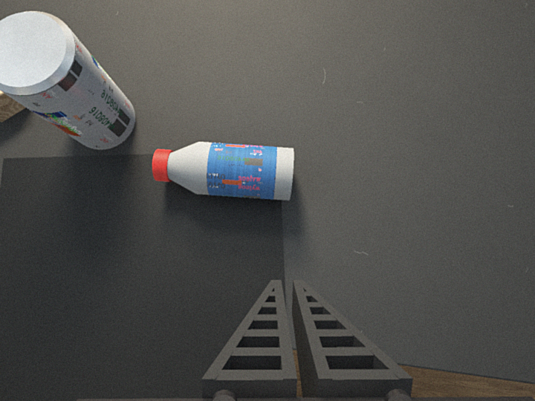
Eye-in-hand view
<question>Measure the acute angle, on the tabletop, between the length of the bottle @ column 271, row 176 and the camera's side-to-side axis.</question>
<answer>4°</answer>
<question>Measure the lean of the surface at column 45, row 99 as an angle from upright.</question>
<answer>0°</answer>
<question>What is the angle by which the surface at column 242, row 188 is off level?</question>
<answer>54°</answer>
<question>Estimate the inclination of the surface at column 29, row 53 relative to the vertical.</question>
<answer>90°</answer>
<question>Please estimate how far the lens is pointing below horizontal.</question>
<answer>80°</answer>
